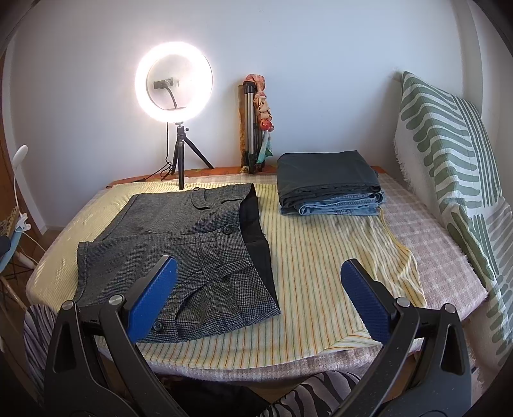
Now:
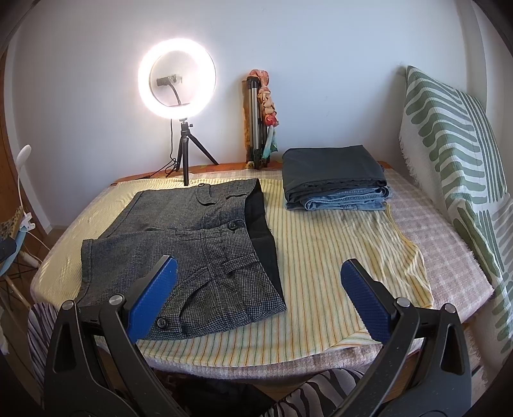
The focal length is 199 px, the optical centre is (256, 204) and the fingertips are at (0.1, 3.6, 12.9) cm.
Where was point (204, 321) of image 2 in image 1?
[199, 324]
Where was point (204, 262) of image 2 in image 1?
[199, 266]
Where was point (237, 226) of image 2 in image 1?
[231, 231]
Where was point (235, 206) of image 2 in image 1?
[230, 211]
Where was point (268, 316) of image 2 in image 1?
[262, 319]
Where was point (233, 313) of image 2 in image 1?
[228, 316]
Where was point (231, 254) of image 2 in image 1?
[226, 258]
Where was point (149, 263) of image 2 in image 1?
[145, 267]
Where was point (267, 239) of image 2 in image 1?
[261, 243]
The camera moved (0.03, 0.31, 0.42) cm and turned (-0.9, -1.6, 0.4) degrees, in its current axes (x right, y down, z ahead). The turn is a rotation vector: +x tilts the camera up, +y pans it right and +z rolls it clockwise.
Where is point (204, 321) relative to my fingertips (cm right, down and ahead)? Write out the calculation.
Same point in image 1: (199, 324)
Lens distortion: too large to triangulate
Depth by eye ≈ 21.1 cm
Right of the camera ≈ -6.6 cm
Down from the camera ≈ 14.7 cm
Offset = (right, down, depth) − fingertips = (-6.6, 14.7, 21.1) − (0.1, 3.6, 12.9) = (-6.7, 11.1, 8.2) cm
Between the fingers? no
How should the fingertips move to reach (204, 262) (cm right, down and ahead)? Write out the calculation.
Same point in image 1: (199, 266)
Lens distortion: small
With the camera's turn undone = (199, 266) rotated by (0.9, 1.6, -0.4) degrees = (206, 263)
Parallax in x = 206 − 204 = 2 px, too small to triangulate
Depth by eye ≈ 30.3 cm
Right of the camera ≈ -8.5 cm
Down from the camera ≈ 9.4 cm
Offset = (right, down, depth) − fingertips = (-8.5, 9.4, 30.3) − (0.1, 3.6, 12.9) = (-8.6, 5.8, 17.4) cm
Between the fingers? no
